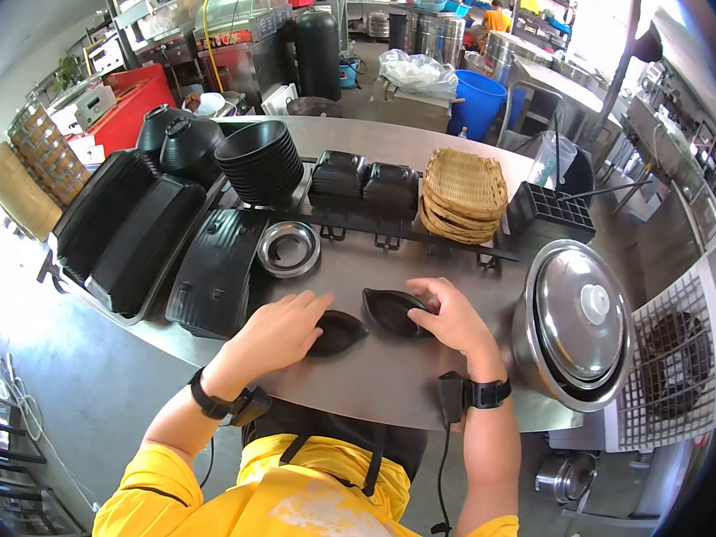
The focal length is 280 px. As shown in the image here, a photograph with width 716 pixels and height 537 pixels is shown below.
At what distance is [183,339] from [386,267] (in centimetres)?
38.3

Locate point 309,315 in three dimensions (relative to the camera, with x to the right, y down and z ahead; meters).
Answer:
(-0.058, 0.058, 0.329)

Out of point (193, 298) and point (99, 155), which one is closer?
point (193, 298)

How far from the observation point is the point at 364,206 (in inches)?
19.44

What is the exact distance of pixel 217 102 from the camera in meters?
1.405

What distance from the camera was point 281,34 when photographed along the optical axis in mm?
1535

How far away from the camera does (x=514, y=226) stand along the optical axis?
1.551 feet

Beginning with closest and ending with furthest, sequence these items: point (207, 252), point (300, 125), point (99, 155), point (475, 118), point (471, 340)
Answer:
point (471, 340), point (207, 252), point (300, 125), point (99, 155), point (475, 118)

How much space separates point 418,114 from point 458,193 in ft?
4.998

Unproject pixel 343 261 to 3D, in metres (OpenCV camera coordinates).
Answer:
(-0.024, -0.012, 0.477)

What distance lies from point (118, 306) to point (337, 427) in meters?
0.513

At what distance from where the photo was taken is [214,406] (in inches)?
10.29

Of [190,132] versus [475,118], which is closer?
[190,132]

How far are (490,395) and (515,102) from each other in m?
1.943

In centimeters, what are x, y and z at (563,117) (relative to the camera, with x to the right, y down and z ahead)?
(130.0, -90.1, 115.2)

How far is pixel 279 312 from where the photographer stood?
12.56 inches

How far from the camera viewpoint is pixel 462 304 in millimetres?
346

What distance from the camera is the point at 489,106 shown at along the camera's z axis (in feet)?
5.567

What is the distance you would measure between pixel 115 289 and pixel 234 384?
0.927 feet

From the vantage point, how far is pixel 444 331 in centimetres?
34.3

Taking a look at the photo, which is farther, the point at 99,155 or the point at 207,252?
the point at 99,155

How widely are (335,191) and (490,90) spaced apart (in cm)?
200.4

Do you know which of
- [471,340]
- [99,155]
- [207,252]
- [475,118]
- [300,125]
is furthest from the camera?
[475,118]
